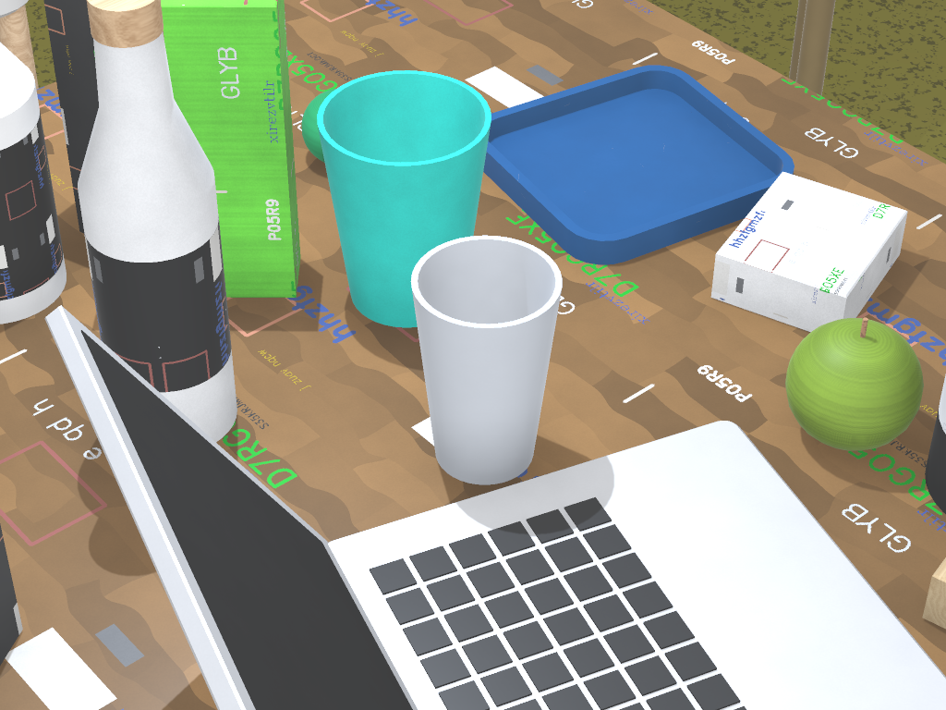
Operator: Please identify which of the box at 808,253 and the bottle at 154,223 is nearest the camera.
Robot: Pretty sure it's the bottle.
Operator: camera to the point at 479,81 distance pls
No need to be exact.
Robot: Roughly 117 cm.
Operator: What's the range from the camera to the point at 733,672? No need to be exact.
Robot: Roughly 80 cm.
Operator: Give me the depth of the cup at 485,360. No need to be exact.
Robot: Looks like 84 cm.
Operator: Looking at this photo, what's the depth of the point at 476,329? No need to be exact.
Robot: It's 83 cm away.
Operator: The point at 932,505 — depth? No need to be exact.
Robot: The point at 932,505 sits about 89 cm away.
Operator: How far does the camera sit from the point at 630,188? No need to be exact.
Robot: It's 108 cm away.
